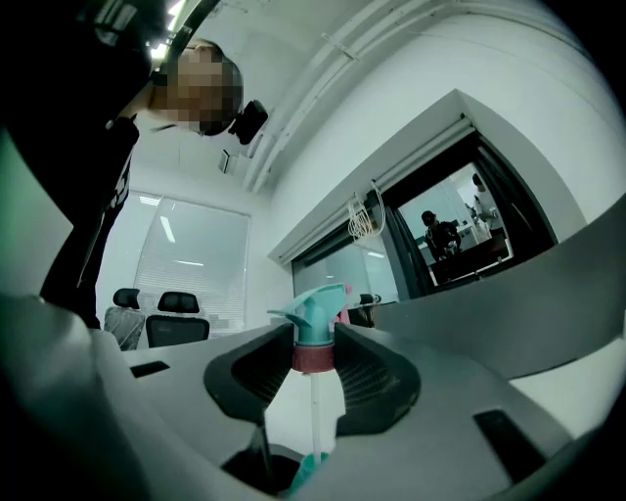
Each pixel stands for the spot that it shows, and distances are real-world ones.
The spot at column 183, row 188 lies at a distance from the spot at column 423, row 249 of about 2.677 m.
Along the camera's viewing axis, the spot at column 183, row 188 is 1.478 m out.
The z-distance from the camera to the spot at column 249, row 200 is 1.993 m.
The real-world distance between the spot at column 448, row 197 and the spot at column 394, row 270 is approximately 0.660 m.
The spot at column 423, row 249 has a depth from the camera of 0.913 m.
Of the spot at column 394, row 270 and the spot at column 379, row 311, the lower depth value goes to the spot at column 379, row 311.
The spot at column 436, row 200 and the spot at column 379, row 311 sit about 0.951 m from each other.
